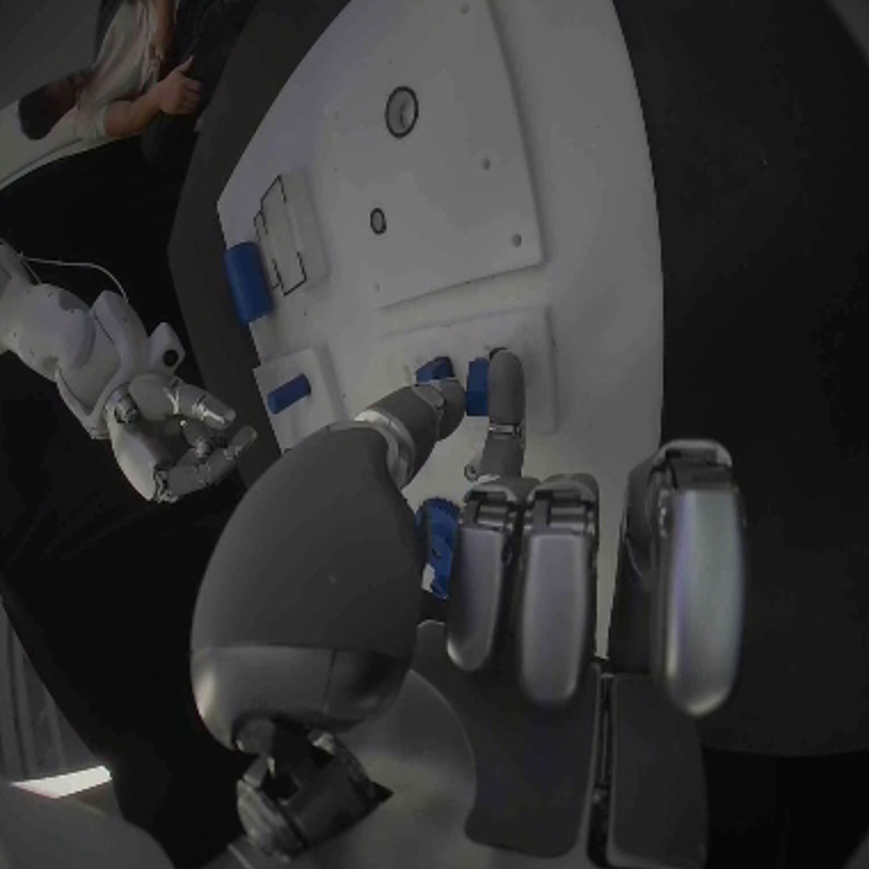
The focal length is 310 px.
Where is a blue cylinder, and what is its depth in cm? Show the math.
Pixel: (248, 280)
Endpoints: (238, 246), (257, 317)
Size in the image = √((257 − 238)² + (317 − 246)²) = 73 px
Physical size ≈ 5.8 cm
Distance = focal length × physical size / size in the image = 310 × 5.8 / 73 = 24.6 cm
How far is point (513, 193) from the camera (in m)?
0.113
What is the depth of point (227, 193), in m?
0.244
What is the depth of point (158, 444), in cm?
23.0
